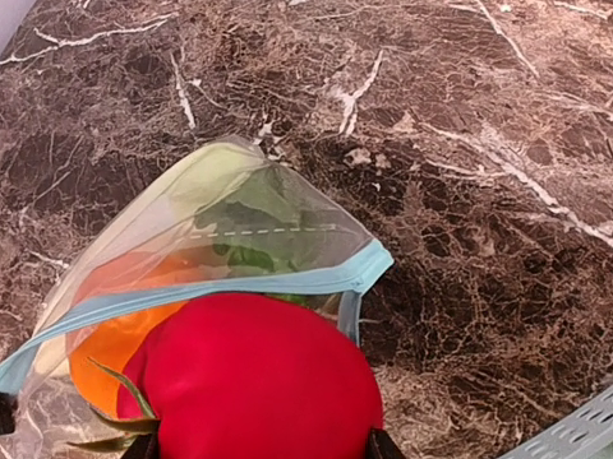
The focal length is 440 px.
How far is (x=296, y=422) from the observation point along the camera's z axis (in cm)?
8.0

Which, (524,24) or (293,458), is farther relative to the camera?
(524,24)

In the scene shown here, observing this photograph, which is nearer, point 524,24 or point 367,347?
point 367,347

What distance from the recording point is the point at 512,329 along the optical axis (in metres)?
0.21

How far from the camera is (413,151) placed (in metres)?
0.26

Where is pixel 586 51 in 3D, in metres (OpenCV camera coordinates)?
(0.194, -0.119, 0.241)

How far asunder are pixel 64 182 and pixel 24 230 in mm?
58

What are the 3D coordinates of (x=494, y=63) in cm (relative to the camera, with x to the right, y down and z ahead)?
(12.6, -10.8, 25.7)

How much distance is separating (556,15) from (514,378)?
0.799ft

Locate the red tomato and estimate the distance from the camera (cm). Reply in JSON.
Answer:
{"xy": [254, 397], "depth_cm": 8.1}

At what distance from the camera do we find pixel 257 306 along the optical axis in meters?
0.10

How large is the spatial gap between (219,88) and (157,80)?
6.3cm

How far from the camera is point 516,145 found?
0.24m

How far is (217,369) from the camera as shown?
8.4 centimetres

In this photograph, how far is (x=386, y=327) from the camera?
230 millimetres

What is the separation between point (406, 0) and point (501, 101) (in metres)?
0.11

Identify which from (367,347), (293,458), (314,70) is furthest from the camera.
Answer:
(314,70)

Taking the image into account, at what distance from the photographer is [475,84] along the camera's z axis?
256 millimetres
